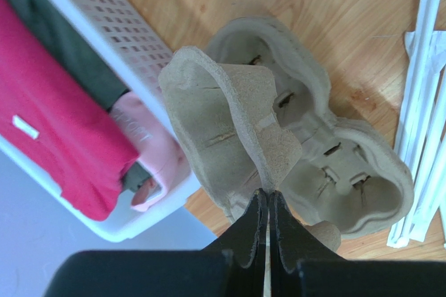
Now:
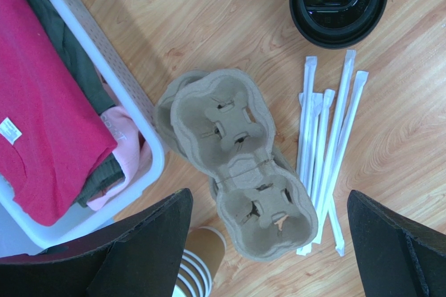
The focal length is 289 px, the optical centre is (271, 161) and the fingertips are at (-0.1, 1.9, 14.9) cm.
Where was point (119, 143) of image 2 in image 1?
[143, 147]
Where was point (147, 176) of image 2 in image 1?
[186, 184]
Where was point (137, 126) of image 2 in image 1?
[156, 117]
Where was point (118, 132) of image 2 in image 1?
[140, 128]
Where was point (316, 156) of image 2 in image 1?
[429, 130]
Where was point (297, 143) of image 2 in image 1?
[397, 112]
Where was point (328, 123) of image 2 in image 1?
out of view
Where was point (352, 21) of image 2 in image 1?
out of view
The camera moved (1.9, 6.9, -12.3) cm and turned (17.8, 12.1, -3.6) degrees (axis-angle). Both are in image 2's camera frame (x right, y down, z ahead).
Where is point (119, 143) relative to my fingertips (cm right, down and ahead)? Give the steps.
Match in image 1: (143, 147)
Lens distortion: small
Corrected for the turn = (143, 147) rotated by (-17.8, -12.1, 3.6) degrees = (53, 231)
Parallax in y = 231 - 143 = 88 px
Pixels from centre = 231 - 161 = 70 px
Depth = (focal length * move down - pixels from centre * move ahead) / parallax = (289 * 6.9 - 70 * (-12.3)) / 88 = (1994.1 - (-861)) / 88 = 2855.1 / 88 = 32.4 cm
Right of the camera = (x - centre x) * depth / focal length = (119 - 271) * 32.4 / 289 = -17.0 cm
Down from the camera = (y - centre y) * depth / focal length = (143 - 161) * 32.4 / 289 = -2.0 cm
Offset = (right, down, depth) - fingertips = (-17.0, -2.0, 32.4) - (-0.1, 1.9, 14.9) = (-16.9, -3.9, 17.5) cm
Between the fingers? no
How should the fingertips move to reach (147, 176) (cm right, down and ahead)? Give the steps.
Match in image 1: (186, 184)
Lens distortion: small
Corrected for the turn = (186, 184) rotated by (-17.8, -12.1, 3.6) degrees = (99, 279)
Parallax in y = 279 - 176 = 103 px
Pixels from centre = 279 - 161 = 118 px
Depth = (focal length * move down - pixels from centre * move ahead) / parallax = (289 * 6.9 - 118 * (-12.3)) / 103 = (1994.1 - (-1451.4)) / 103 = 3445.5 / 103 = 33.5 cm
Right of the camera = (x - centre x) * depth / focal length = (147 - 271) * 33.5 / 289 = -14.4 cm
Down from the camera = (y - centre y) * depth / focal length = (176 - 161) * 33.5 / 289 = 1.7 cm
Offset = (right, down, depth) - fingertips = (-14.4, 1.7, 33.5) - (-0.1, 1.9, 14.9) = (-14.3, -0.2, 18.6) cm
Between the fingers? no
